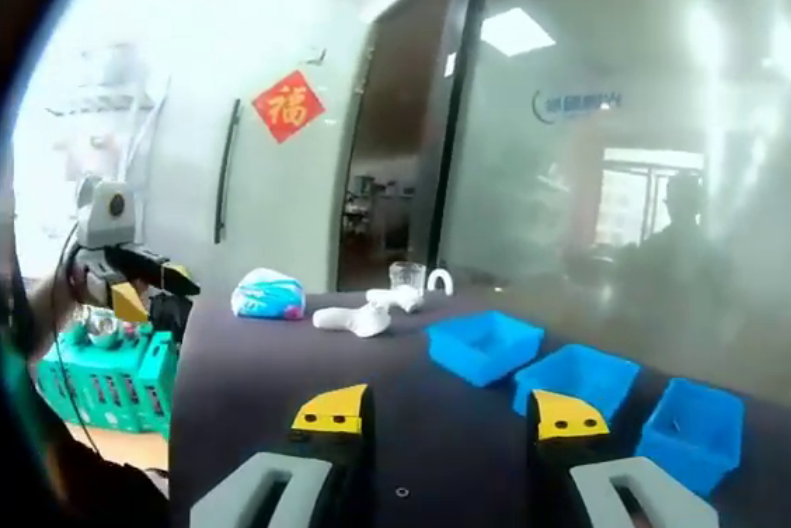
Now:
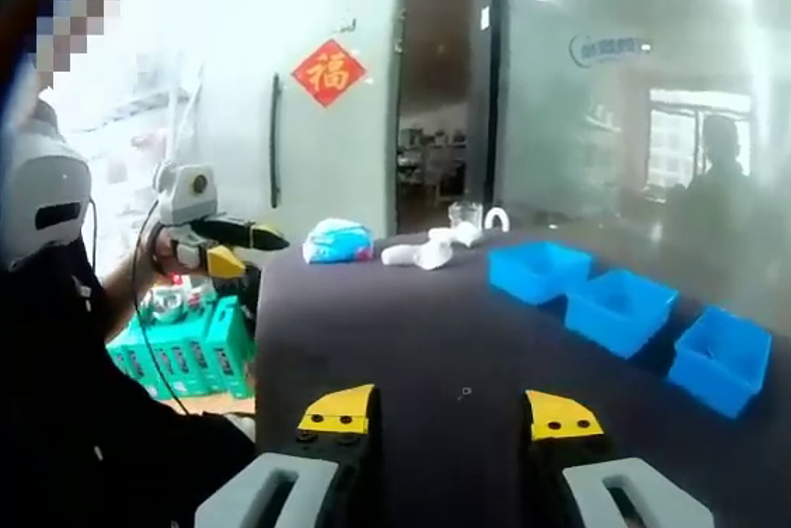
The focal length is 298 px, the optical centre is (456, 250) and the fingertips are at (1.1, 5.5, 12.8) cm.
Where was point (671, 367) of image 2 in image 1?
[636, 448]
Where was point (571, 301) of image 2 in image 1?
[521, 383]
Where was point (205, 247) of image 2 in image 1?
[110, 282]
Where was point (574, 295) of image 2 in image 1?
[524, 376]
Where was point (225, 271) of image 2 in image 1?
[128, 315]
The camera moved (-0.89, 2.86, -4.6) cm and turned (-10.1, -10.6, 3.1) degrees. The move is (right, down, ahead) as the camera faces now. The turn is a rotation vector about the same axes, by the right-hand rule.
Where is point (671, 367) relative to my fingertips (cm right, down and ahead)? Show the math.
Match in image 1: (636, 448)
Lens distortion: significant, but it mostly cancels in the depth
Corrected for the turn = (636, 448) rotated by (10.1, 10.6, -3.1) degrees = (708, 389)
Shift in x = 708 - 671 = 37 px
Pixels from centre = 708 - 456 = 252 px
Depth = (focal length · move right - pixels from centre · move ahead) / shift = (298 · (-0.89) - 252 · (-4.6)) / 37 = (-265.22 - (-1159.2)) / 37 = 893.98 / 37 = 24.2 cm
Right of the camera ≈ 23.3 cm
Down from the camera ≈ 12.6 cm
From the fingertips = (right, down, depth) - fingertips = (23.3, 12.6, 24.2) - (1.1, 5.5, 12.8) = (22.2, 7.1, 11.4) cm
Between the fingers? no
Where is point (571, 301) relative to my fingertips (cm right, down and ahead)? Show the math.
Match in image 1: (521, 383)
Lens distortion: too large to triangulate
Depth ≈ 35.6 cm
Right of the camera ≈ 14.7 cm
Down from the camera ≈ 6.4 cm
From the fingertips = (right, down, depth) - fingertips = (14.7, 6.4, 35.6) - (1.1, 5.5, 12.8) = (13.6, 0.9, 22.8) cm
Between the fingers? no
